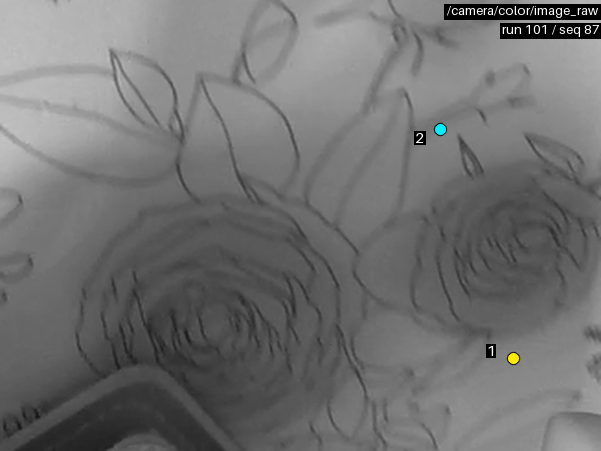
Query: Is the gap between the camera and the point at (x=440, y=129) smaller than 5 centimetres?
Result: No.
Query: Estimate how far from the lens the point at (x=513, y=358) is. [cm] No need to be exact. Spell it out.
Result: Eleven centimetres.
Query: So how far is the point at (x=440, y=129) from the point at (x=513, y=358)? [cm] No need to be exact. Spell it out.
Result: Four centimetres.
